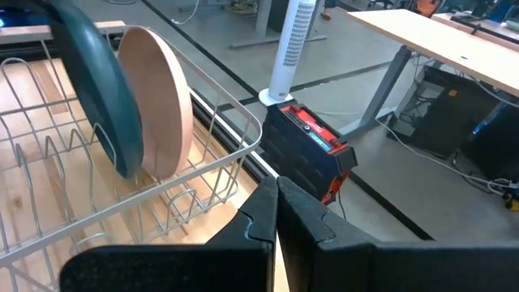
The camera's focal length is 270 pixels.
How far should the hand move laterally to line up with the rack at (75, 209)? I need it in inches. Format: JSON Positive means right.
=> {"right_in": -9.5}
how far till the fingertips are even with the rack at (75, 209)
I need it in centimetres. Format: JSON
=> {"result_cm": 18.1}
